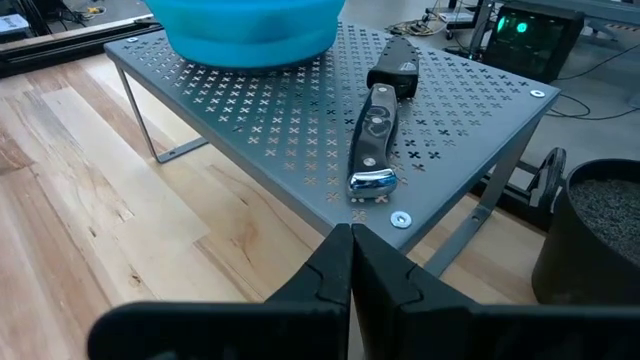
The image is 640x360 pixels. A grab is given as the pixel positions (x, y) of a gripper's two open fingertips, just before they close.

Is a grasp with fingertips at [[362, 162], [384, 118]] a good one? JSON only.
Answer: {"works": false, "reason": "too_narrow"}

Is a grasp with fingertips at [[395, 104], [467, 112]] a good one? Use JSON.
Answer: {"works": false, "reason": "finger_hits_object"}

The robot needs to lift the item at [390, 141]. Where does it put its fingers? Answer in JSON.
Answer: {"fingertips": [[335, 134], [415, 143]]}

